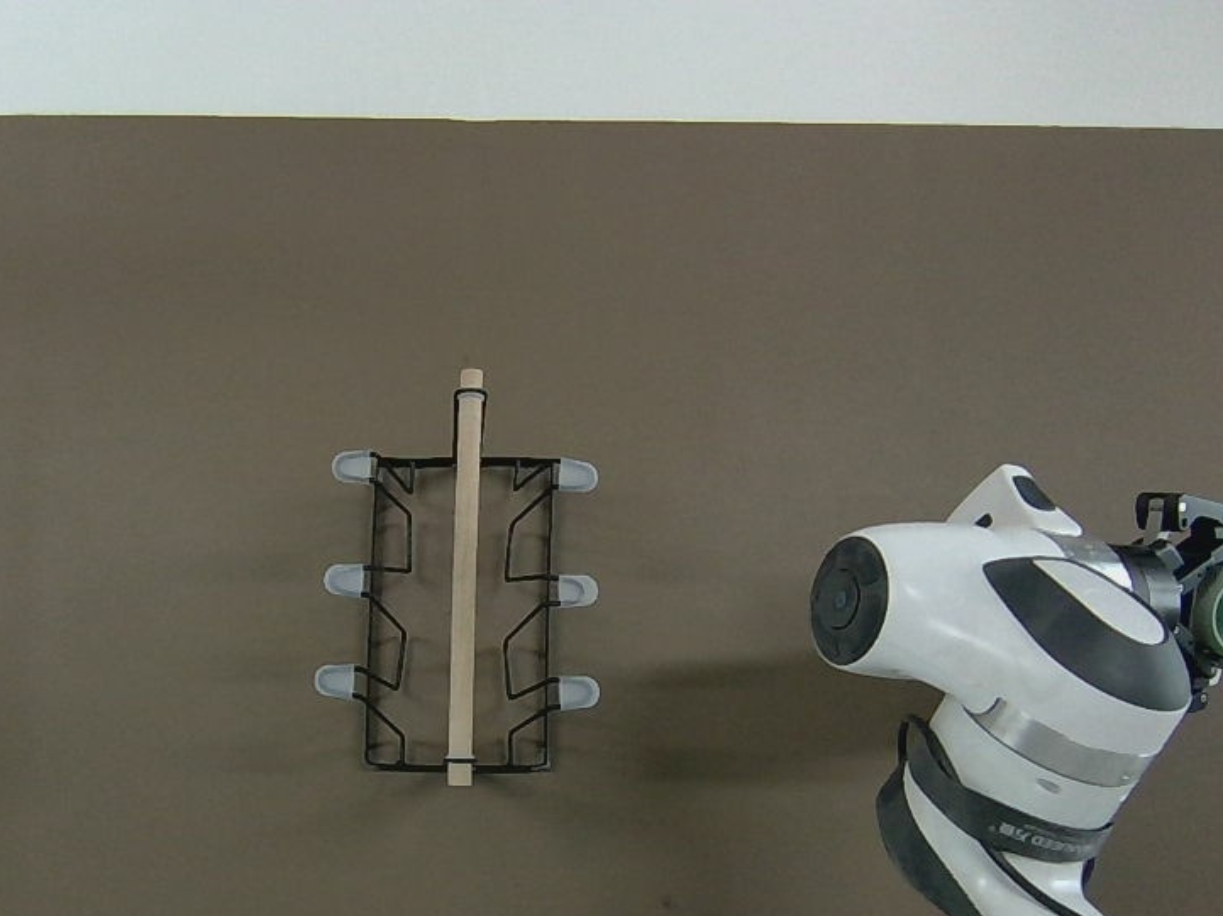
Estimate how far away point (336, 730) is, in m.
0.846
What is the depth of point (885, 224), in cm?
88.9
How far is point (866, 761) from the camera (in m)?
0.845
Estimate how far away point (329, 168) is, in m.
0.895
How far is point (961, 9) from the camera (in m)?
0.915
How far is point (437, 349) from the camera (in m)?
0.882
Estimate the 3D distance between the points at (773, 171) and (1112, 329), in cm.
28.3
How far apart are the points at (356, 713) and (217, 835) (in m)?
0.134
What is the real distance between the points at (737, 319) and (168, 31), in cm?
49.9
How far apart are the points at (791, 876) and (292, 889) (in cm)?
36.1
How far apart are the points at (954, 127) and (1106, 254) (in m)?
0.151
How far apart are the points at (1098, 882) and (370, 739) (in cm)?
53.7
